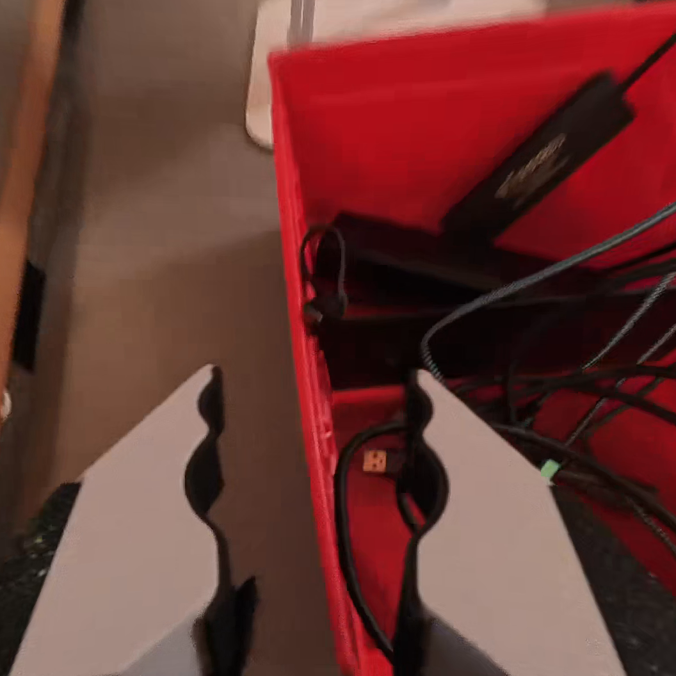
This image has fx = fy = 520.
depth of the red bin seen at (367,122): 31.5 centimetres.
pixel (260,448) z-depth: 28.4 centimetres.
distance camera to pixel (13,465): 27.7 centimetres.
nearest to cam (pixel (207,153)|the black USB hub seen at (539,162)): The black USB hub seen at (539,162).
depth difference (pixel (456,57) farther than pixel (531,404)): 4.0 centimetres.
more remote of pixel (582,299) and pixel (301,499): Pixel (301,499).
3D dist the black USB hub seen at (539,162) to the red bin seen at (367,122): 10.0 centimetres.
